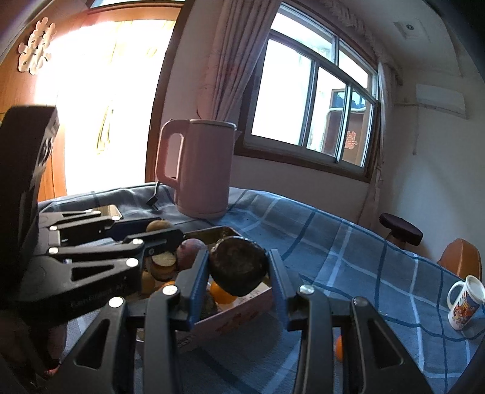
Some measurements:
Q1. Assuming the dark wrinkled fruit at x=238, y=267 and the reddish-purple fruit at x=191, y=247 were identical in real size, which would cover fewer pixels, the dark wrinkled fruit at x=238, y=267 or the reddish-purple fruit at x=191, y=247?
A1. the reddish-purple fruit

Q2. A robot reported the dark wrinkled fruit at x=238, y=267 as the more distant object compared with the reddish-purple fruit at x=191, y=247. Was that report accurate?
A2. no

